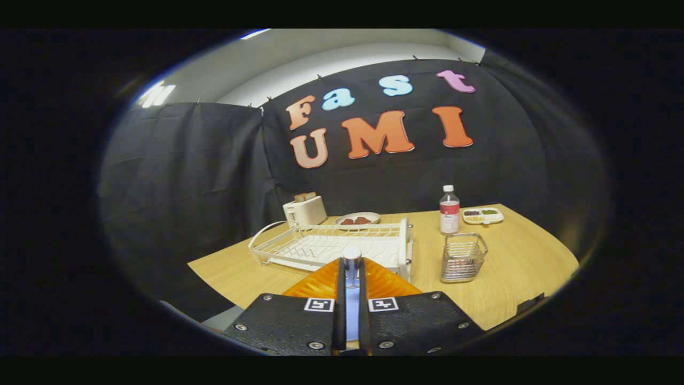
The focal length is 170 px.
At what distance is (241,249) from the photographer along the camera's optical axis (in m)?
0.604

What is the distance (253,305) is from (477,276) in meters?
0.369

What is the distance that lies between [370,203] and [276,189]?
2.364 feet

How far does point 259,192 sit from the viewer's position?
115.3 centimetres

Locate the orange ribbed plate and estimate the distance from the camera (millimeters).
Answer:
(315, 283), 97 millimeters

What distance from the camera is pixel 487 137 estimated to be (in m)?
0.603

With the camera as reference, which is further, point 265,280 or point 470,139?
point 470,139

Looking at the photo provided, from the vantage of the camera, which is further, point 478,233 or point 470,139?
point 470,139

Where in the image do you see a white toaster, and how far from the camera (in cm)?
[305,209], 73.4 cm

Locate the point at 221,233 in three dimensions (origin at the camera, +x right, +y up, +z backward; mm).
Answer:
(-812, -253, -894)

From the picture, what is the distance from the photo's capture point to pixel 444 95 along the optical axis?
656mm

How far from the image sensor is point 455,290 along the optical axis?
0.231 m

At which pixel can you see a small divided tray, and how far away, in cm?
[482,215], 50.1 cm

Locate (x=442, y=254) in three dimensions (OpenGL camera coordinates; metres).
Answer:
(0.239, -0.158, -0.377)

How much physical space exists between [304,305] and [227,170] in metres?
1.252

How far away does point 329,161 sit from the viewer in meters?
1.025

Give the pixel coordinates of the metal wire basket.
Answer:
[463,258]

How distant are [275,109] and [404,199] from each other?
1273mm

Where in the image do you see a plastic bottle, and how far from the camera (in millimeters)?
(449, 209), 441 millimeters

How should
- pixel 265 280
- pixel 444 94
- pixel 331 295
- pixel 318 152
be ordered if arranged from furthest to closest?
1. pixel 318 152
2. pixel 444 94
3. pixel 265 280
4. pixel 331 295

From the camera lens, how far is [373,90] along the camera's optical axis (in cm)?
82.9

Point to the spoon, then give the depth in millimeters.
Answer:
(351, 255), 127 millimeters

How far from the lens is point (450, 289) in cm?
23.8
